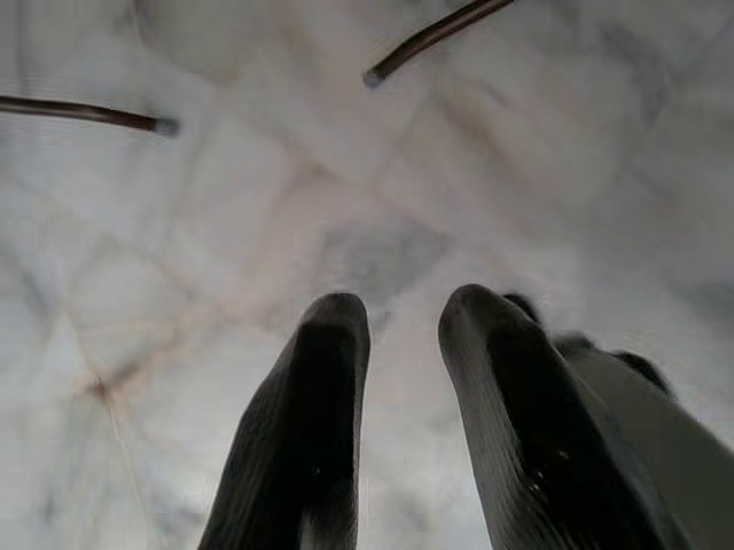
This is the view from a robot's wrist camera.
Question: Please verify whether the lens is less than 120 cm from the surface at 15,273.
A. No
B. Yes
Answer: B.

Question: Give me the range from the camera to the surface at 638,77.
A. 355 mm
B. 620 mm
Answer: B.

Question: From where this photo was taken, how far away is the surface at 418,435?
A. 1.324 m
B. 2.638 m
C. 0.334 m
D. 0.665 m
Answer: D.

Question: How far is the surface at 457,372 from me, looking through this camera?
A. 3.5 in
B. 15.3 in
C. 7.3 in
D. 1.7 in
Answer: A.

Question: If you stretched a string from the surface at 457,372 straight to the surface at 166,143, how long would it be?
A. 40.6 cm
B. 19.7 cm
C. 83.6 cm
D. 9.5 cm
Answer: C.

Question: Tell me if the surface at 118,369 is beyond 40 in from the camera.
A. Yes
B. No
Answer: B.

